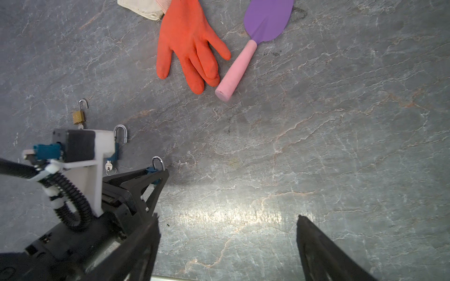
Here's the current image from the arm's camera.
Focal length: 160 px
[INFO] the brass padlock located at (78, 114) offset left or right: left: 13.1 inches
[INFO] lateral correction for the purple trowel located at (268, 14): right
[INFO] tool tip to the brass padlock located at (78, 114) along axis: 11.0 inches
[INFO] end effector to the purple trowel located at (268, 14) axial: 9.8 inches
